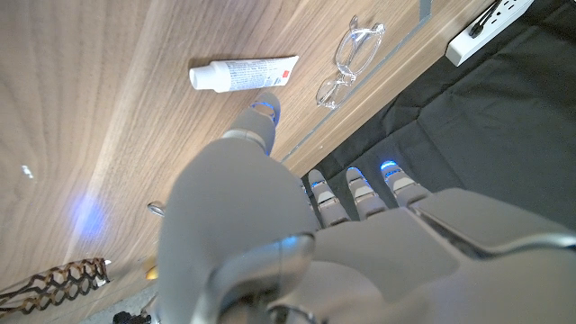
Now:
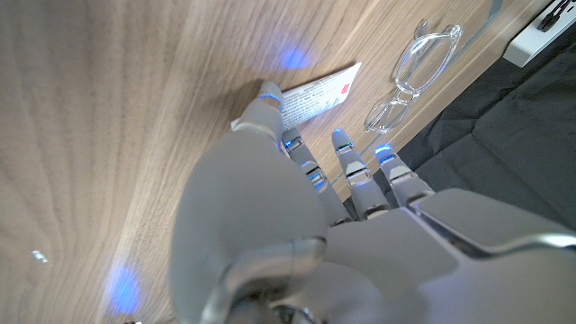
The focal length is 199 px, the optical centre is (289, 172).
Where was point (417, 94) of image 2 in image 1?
[354, 77]
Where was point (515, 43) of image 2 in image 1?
[452, 44]
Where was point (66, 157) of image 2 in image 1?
[56, 89]
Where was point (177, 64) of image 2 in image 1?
[146, 29]
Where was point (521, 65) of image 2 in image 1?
[456, 64]
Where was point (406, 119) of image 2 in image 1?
[355, 99]
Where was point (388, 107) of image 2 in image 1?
[335, 86]
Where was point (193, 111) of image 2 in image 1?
[158, 66]
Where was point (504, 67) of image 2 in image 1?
[446, 65]
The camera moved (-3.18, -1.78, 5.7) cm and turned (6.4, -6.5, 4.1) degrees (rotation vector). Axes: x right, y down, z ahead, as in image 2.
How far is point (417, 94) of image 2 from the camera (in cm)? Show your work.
Same point in image 1: (354, 77)
Lens distortion: small, but non-square pixels can throw off triangulation
Estimated depth ≈ 24.3 cm
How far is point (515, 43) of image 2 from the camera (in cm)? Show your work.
Same point in image 1: (452, 44)
Lens distortion: small, but non-square pixels can throw off triangulation
Estimated depth ≈ 39.9 cm
